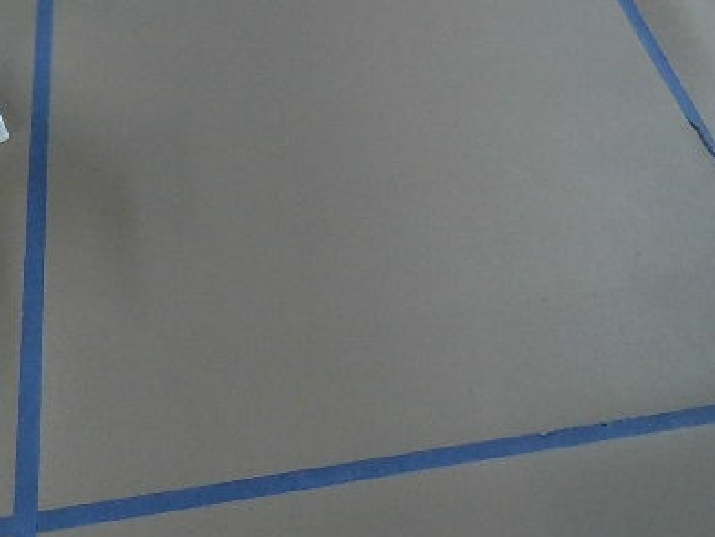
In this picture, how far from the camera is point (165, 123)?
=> 54.0 cm
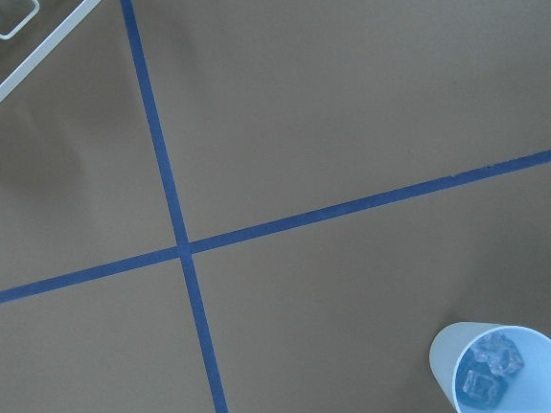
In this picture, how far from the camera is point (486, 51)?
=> 38.4 cm
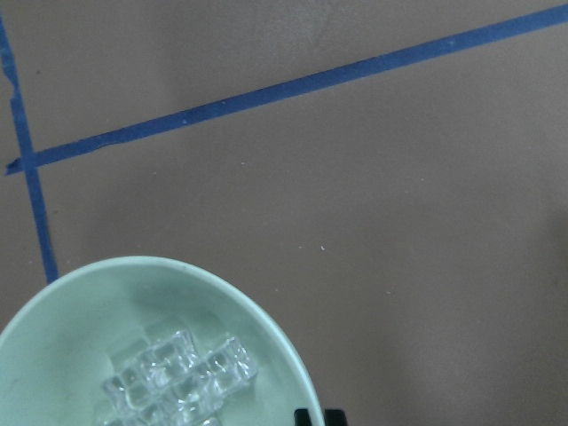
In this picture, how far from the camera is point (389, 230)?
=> 25.0 cm
